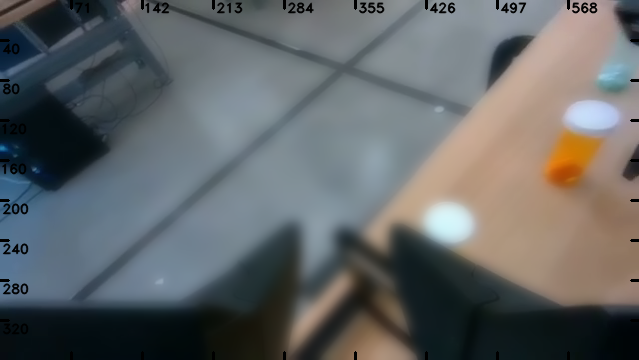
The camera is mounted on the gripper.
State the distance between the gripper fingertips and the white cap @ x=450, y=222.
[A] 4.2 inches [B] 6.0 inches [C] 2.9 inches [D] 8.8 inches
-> A
